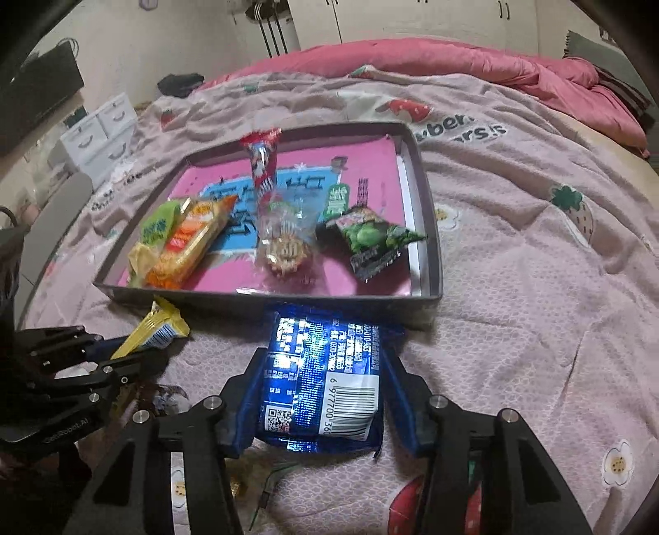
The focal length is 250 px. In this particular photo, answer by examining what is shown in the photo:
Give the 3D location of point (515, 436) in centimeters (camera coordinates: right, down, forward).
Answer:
(5.8, 4.6, 5.1)

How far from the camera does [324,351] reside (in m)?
0.10

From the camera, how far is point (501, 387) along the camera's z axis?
0.09 m

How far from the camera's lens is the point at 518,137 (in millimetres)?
205

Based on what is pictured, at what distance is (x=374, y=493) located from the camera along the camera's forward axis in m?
0.09

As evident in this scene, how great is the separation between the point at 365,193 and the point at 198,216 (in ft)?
0.48

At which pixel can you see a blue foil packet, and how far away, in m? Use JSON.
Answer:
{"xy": [321, 371], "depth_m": 0.096}

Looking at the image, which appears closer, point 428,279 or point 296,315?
point 296,315

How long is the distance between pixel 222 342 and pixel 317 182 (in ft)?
0.55

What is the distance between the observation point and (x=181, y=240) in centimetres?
17.9

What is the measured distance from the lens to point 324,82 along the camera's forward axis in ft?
1.34

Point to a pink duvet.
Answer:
(453, 58)

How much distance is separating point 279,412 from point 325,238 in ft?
0.39

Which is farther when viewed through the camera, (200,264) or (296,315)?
(200,264)

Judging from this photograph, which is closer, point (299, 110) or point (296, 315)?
point (296, 315)

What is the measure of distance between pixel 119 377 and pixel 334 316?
142 millimetres

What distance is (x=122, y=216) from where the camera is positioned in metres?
0.29

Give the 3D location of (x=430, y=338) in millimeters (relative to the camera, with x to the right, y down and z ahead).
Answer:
(58, 28, 131)

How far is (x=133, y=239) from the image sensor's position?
0.23 metres
